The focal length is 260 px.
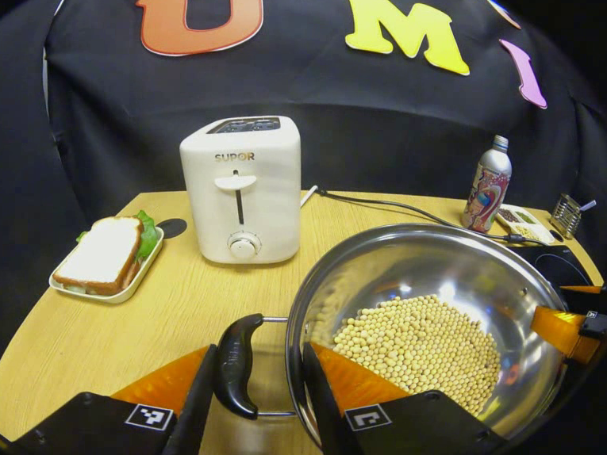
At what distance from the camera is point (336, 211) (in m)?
0.400

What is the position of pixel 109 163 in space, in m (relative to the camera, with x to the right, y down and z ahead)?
(-0.433, -0.178, 0.436)

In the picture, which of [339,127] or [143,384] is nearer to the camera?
[143,384]

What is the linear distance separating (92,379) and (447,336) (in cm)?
33.3

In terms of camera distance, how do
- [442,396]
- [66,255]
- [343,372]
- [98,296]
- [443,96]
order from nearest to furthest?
[442,396] → [343,372] → [98,296] → [66,255] → [443,96]

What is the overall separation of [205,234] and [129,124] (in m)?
0.406

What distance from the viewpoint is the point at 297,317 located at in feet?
0.493

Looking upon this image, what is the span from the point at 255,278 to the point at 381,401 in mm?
202

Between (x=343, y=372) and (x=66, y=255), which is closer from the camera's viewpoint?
(x=343, y=372)

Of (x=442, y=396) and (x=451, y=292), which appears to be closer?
(x=442, y=396)

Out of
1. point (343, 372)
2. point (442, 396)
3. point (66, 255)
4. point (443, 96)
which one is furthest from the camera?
point (443, 96)

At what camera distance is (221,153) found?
0.657 ft

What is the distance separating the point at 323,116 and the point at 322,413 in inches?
21.27

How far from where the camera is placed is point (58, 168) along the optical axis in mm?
359

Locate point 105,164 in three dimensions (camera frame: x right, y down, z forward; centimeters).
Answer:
(-44.2, -17.6, 43.4)

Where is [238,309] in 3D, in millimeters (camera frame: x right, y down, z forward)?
(-60, 88, 222)

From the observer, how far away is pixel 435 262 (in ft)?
0.761

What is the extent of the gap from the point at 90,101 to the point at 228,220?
20.26 inches

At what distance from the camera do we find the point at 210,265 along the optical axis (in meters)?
0.270

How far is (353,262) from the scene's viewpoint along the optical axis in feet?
0.681

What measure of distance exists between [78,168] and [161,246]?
42.2 cm

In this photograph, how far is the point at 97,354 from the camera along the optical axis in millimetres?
146

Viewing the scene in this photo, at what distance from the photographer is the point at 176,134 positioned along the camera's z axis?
1.470 feet
